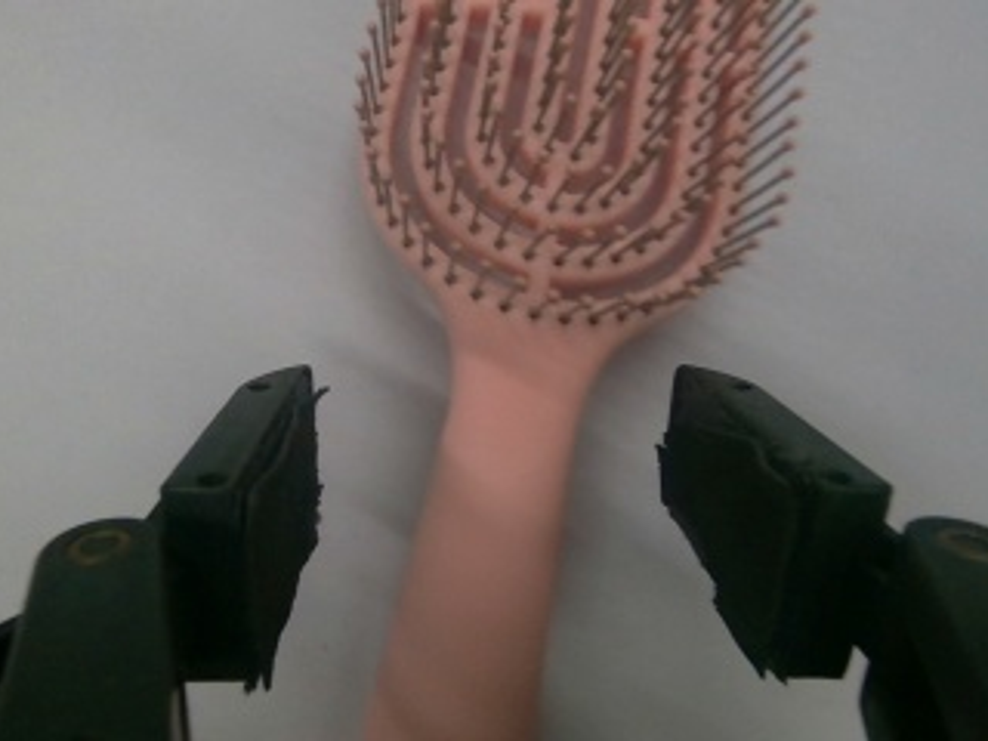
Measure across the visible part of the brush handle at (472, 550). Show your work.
True span ≈ 2.2 cm
Edges: (414, 541), (558, 564)
Apparent span = √((558 - 414)² + (564 - 541)²) = 146 px
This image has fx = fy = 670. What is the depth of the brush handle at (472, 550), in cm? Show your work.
Distance = focal length × true span / apparent span = 670 × 2.2 / 146 = 10.1 cm
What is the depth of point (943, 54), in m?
0.13
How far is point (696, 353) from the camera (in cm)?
12.6
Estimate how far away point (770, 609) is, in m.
0.07
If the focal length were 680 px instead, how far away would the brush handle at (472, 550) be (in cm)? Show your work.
Distance = focal length × true span / apparent span = 680 × 2.2 / 146 = 10.2 cm
